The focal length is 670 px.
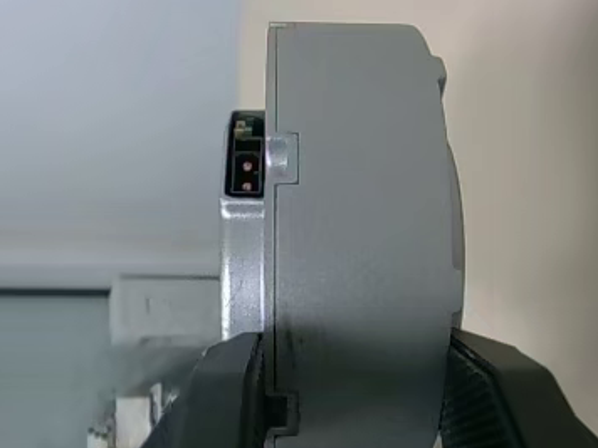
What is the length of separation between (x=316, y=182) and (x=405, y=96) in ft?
0.067

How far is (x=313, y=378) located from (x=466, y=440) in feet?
0.071

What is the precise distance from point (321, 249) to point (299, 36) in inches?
1.52

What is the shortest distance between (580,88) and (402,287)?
0.132m

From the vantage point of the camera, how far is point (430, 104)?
0.331 feet

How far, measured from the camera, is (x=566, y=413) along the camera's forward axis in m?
0.071

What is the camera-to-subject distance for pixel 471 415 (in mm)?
80

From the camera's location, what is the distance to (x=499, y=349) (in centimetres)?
8.6

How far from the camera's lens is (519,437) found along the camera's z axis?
0.068m

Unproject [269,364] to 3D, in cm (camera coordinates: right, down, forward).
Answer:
(-0.4, 1.9, 9.0)

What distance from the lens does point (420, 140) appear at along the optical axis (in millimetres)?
97

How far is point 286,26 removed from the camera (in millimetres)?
110

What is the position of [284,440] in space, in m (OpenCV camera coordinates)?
(-0.002, 0.032, 0.095)

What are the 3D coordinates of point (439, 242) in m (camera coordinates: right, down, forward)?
(0.019, 0.003, 0.091)

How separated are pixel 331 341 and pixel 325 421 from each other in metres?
0.013

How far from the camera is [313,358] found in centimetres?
9.0

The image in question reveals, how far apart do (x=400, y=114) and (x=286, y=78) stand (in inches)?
0.73

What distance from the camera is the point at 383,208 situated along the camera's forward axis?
0.092m
